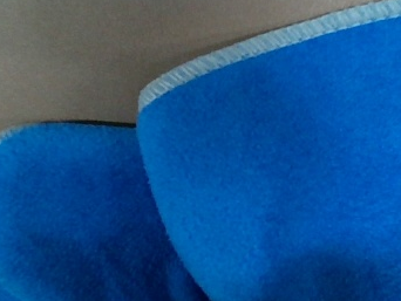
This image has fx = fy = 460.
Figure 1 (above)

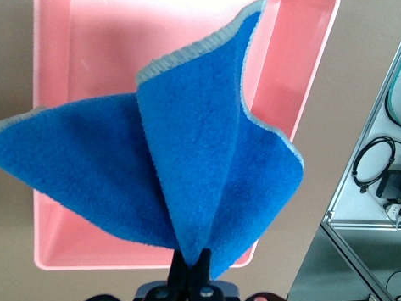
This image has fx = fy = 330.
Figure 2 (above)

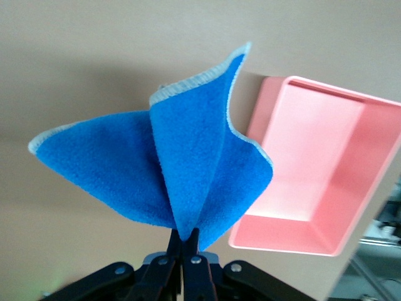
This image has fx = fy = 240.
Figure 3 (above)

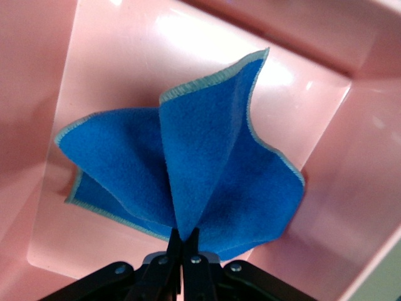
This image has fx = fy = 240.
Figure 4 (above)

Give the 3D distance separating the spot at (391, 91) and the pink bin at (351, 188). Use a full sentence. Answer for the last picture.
Between the spot at (391, 91) and the pink bin at (351, 188), the distance is 6.8 cm.
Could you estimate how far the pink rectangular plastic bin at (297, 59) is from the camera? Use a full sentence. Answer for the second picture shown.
From the lens, the pink rectangular plastic bin at (297, 59) is about 32.9 cm away.
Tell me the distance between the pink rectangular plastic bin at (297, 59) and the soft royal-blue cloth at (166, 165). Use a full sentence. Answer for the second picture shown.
Taking depth into account, the pink rectangular plastic bin at (297, 59) and the soft royal-blue cloth at (166, 165) are 23.7 cm apart.
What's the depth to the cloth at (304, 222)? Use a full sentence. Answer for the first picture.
The z-distance from the camera to the cloth at (304, 222) is 14.9 cm.
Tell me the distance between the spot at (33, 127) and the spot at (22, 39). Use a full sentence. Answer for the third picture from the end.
The direct distance between the spot at (33, 127) and the spot at (22, 39) works out to 22.6 cm.
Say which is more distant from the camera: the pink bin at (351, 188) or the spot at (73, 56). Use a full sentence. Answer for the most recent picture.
As for the pink bin at (351, 188) and the spot at (73, 56), the farther away is the spot at (73, 56).
